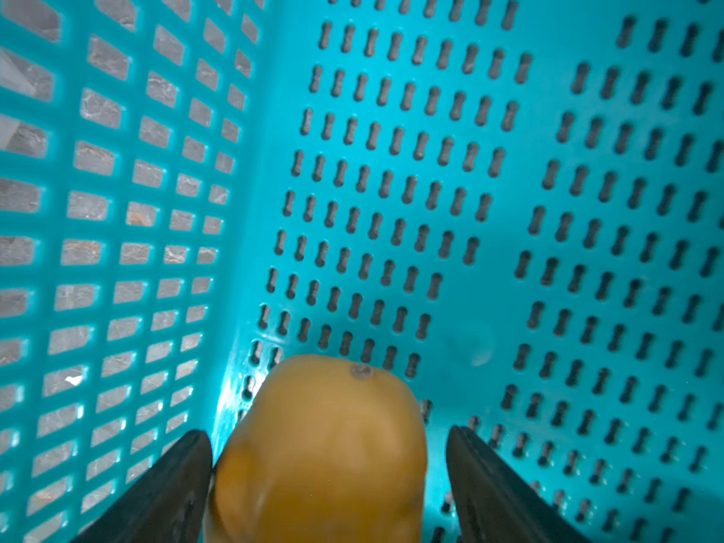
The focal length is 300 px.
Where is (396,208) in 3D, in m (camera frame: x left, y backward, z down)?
(-0.012, -0.115, -0.022)

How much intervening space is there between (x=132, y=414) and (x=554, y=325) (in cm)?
15.0

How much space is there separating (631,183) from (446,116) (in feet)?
0.207

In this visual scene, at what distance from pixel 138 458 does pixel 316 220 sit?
104mm

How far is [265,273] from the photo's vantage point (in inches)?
4.74

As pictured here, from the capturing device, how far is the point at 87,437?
8.0 centimetres

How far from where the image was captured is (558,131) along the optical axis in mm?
110

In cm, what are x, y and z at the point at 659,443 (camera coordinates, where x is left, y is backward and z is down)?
(-10.0, -11.6, 5.5)

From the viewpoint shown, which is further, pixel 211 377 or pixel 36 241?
pixel 211 377

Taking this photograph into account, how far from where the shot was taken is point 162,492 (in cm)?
6.5

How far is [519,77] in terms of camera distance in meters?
0.110

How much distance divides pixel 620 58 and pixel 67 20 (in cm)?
15.2

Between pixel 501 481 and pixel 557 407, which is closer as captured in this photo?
pixel 501 481

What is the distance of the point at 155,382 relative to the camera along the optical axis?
102 millimetres

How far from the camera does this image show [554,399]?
117 mm

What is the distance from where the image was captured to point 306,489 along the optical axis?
0.075 m

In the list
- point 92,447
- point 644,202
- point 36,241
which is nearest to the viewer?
point 36,241

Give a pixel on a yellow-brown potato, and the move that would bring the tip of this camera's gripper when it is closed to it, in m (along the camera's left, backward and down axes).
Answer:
[321,447], offset (0.001, 0.017, -0.008)
